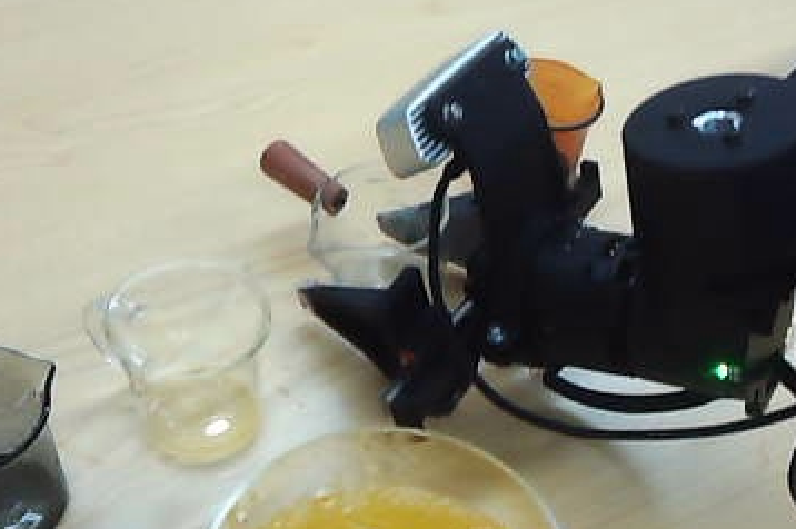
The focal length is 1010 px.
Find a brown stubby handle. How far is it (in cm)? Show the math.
Location: (287, 167)
Edges: (264, 149), (344, 206)
Size in pixels = √((344 - 264)² + (206 - 149)²) = 98 px
Physical size ≈ 4.9 cm
Depth = focal length × physical size / size in pixels = 1010 × 4.9 / 98 = 50.5 cm
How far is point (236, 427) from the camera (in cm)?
42.3
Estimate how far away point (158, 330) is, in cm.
45.3
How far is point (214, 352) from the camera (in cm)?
44.8
